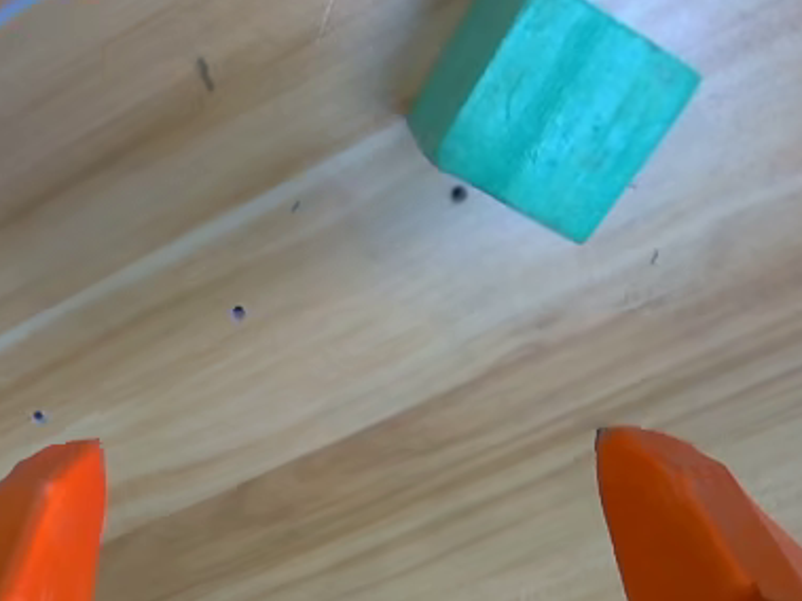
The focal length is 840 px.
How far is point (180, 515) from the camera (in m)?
0.27
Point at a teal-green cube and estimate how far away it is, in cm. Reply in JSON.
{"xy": [551, 96], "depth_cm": 16.5}
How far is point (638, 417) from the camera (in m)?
0.26
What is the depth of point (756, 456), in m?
0.27
